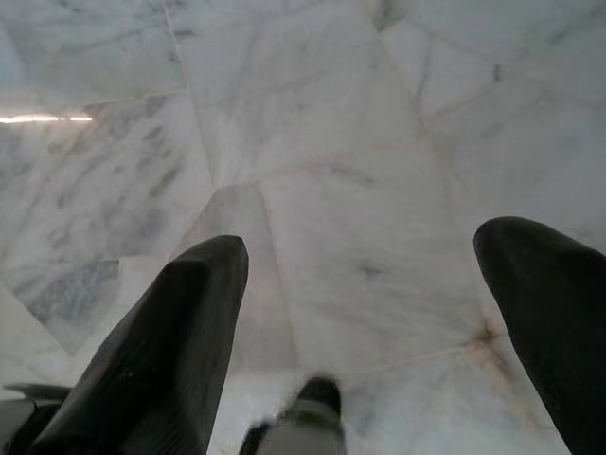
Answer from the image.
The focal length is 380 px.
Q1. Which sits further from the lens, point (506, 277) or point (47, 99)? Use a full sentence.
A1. Comparing point (506, 277) and point (47, 99), the more distant object is point (47, 99).

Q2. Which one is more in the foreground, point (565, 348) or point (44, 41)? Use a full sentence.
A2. Between point (44, 41) and point (565, 348), the nearer to the camera turns out to be point (565, 348).

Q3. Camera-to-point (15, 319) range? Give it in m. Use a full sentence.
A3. Point (15, 319) sits 0.716 metres from the camera.

